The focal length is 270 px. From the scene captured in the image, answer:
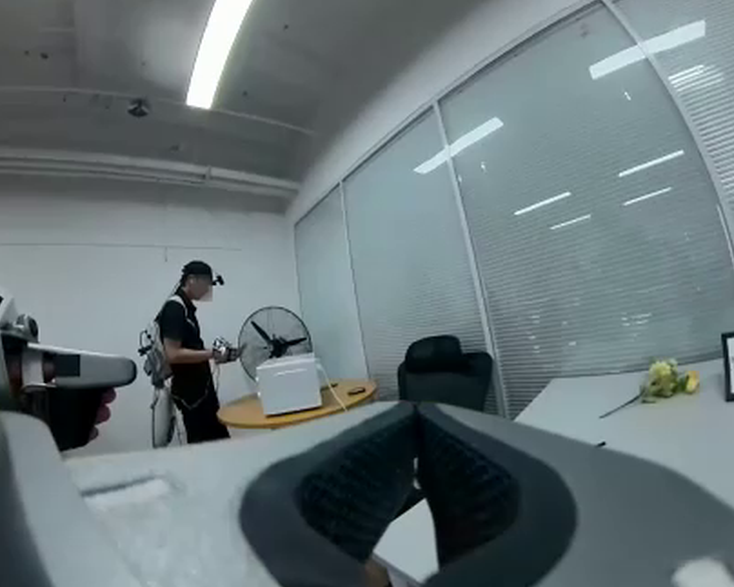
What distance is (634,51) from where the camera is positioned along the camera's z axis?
543 mm

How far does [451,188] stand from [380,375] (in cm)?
138.3

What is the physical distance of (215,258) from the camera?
2.96 meters

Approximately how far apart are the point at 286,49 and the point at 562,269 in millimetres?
3061

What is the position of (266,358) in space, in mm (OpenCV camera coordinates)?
(-1001, 648, 2703)

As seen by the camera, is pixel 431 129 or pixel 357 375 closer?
pixel 431 129

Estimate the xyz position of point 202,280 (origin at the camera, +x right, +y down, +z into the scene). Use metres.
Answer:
(-1.101, -0.068, 1.759)

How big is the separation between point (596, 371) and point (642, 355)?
0.20 meters

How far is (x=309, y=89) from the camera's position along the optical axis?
104.86 inches

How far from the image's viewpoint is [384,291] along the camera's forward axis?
191.7 centimetres

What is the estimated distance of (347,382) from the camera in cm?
197.2

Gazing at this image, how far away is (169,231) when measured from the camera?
2810mm

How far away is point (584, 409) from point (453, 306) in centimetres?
86.9

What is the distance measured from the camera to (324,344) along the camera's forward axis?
2.70 m

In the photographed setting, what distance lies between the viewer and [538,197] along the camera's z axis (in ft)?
3.35

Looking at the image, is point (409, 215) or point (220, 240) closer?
point (409, 215)

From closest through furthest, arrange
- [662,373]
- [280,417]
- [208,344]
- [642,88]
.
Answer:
[662,373], [642,88], [280,417], [208,344]

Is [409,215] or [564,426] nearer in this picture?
[564,426]

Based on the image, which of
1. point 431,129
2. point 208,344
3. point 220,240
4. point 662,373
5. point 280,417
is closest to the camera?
point 662,373

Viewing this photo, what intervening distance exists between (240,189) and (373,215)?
1.82m

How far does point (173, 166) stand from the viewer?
7.861 ft

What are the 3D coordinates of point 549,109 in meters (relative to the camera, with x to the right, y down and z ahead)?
(0.812, -0.842, 0.915)

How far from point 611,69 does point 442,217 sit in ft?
3.71
